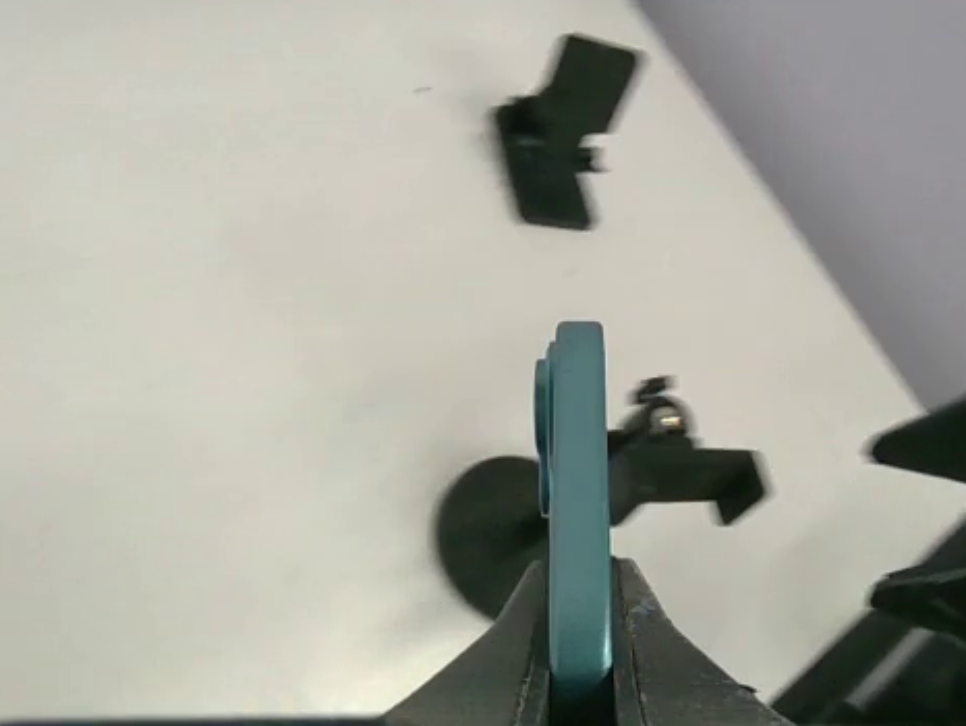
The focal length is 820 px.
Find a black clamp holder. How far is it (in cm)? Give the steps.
Position in the image: (546, 125)
Opposite edges: (527, 222), (581, 35)
Size in the image = sqrt((581 - 527)^2 + (222 - 35)^2) = 195 px
Real size ≈ 13.6 cm
Depth = focal length * real size / size in the image = 820 * 13.6 / 195 = 57.2 cm
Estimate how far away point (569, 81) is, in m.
0.577
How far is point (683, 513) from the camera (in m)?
0.592
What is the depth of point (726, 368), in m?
0.673
